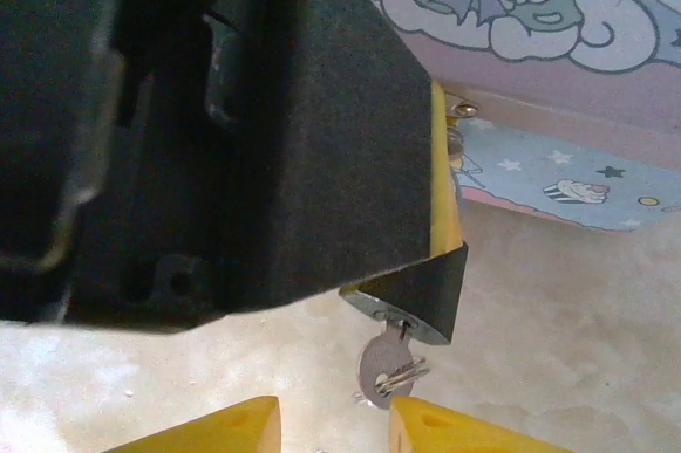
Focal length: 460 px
Q1. As pictured, is the padlock located at (401,309) to the right or the left of the gripper fingers?
A1. Right

Q2. When the padlock located at (401,309) is moved to the pastel pouch located at (567,148), is the motion up or down in the image?
A2. Up

Q3. Taking the padlock located at (401,309) as the reference point, is the pastel pouch located at (567,148) to the right or to the left in the picture?
A3. Right

